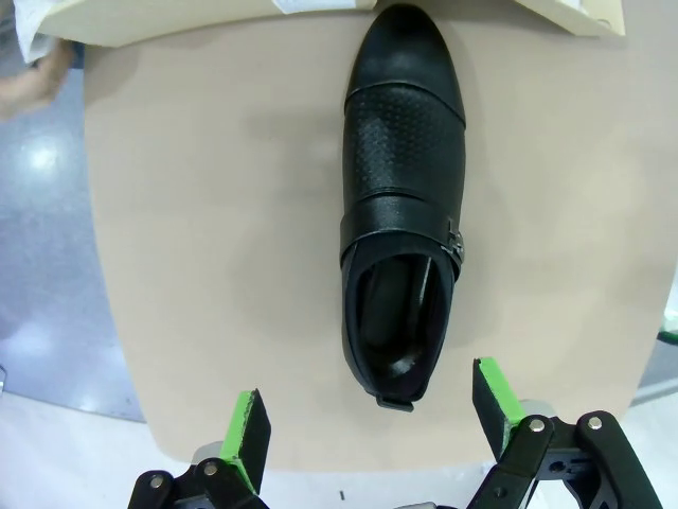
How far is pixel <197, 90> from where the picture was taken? About 26.4cm.
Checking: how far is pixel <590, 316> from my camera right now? 34.0cm.
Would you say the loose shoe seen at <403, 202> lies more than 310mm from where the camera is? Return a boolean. false
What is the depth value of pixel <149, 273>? About 31.4cm.
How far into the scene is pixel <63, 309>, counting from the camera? Roughly 133.3cm from the viewpoint.
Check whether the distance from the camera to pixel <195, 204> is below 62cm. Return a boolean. true
